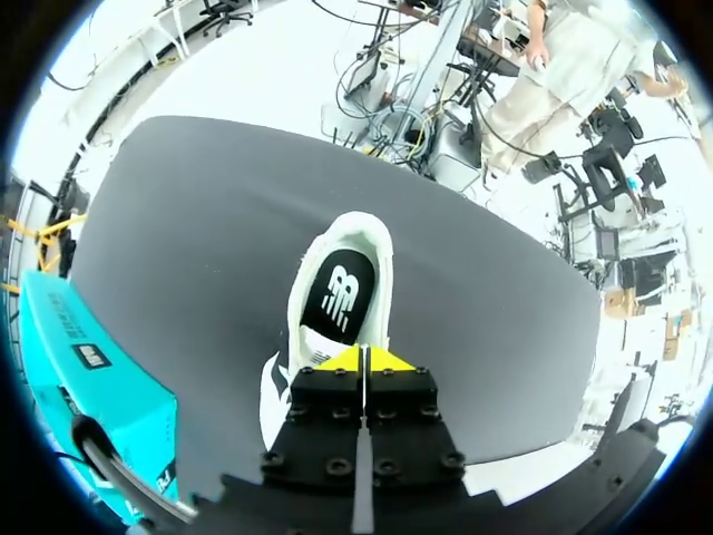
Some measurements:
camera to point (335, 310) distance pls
roughly 22.0 cm
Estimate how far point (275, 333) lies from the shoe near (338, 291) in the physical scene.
roughly 9.4 cm
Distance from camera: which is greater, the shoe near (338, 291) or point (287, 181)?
point (287, 181)
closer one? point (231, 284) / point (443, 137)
point (231, 284)
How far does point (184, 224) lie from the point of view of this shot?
roughly 24.6 cm
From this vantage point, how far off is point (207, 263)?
roughly 24.3 cm
